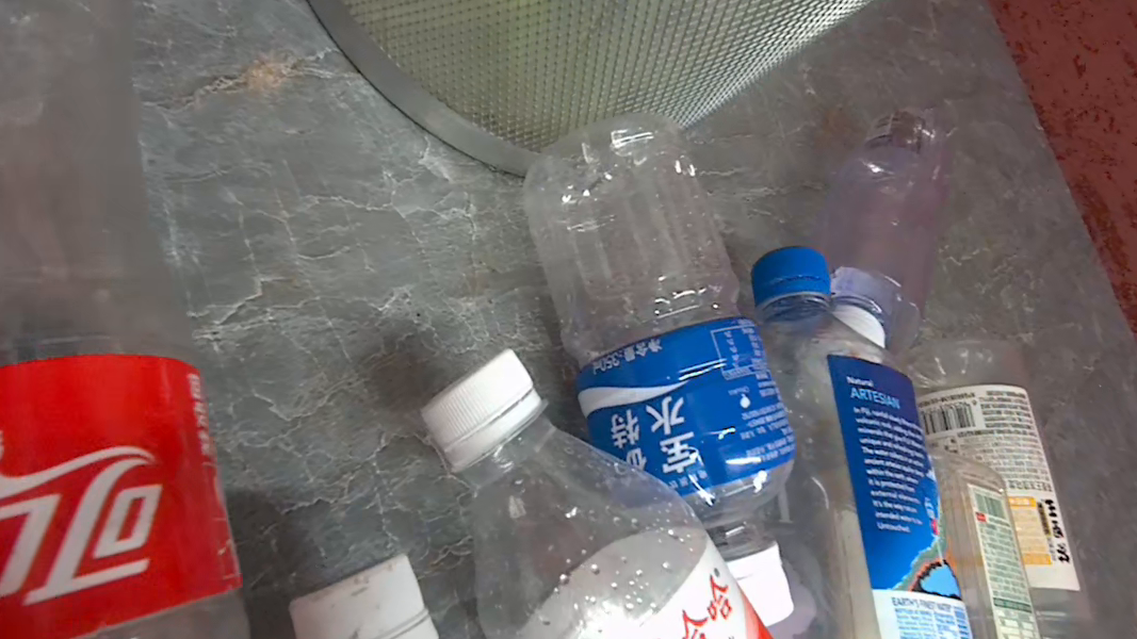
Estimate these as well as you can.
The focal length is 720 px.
Query: how big is the blue-labelled bottle near [677, 390] lengthwise
Measure in cm. Leave out the unit.
Result: 13.2
Query: Quick one: depth of the blue-labelled bottle near [677, 390] in cm? Leave out the unit.
Result: 22.1
Query: Could a parallel gripper set to 10 cm close around the blue-labelled bottle near [677, 390]?
Result: Yep
Query: Please give distance of the blue-labelled bottle near [677, 390] from the red-label cola bottle near [45, 505]. Measure in cm. Leave out the unit.
Result: 16.8
